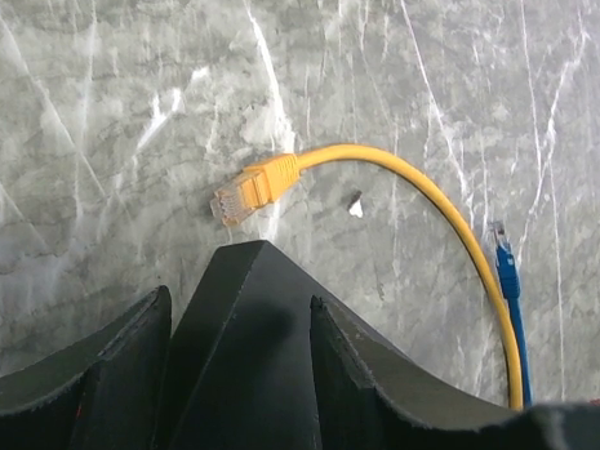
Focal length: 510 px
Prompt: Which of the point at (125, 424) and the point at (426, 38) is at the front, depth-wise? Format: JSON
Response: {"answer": "point at (125, 424)"}

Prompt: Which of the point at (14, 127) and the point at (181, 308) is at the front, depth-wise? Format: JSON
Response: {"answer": "point at (14, 127)"}

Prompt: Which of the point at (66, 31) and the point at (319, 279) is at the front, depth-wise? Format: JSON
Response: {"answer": "point at (66, 31)"}

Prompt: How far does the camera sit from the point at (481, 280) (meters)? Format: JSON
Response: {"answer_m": 0.285}

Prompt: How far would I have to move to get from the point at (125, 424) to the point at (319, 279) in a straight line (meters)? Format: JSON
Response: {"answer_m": 0.113}

